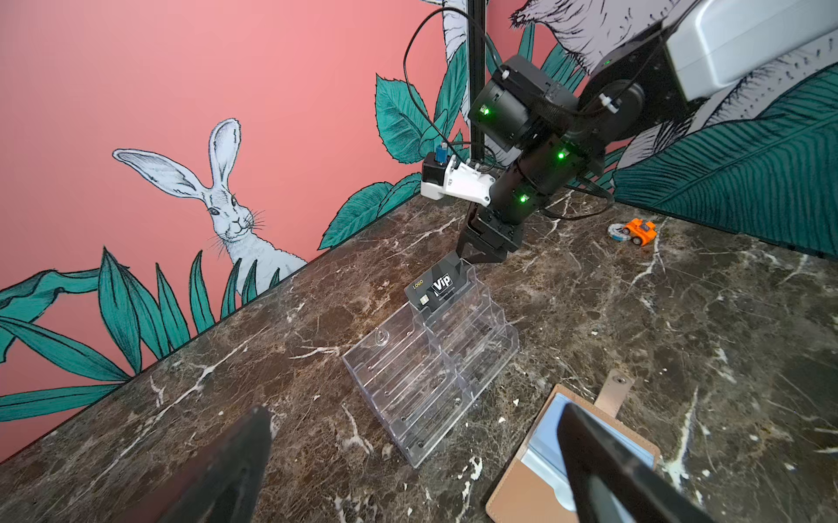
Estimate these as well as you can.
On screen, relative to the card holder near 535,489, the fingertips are higher.
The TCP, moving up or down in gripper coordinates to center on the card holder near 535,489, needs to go 23.5 cm down.
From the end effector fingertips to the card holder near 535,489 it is 28.1 cm.
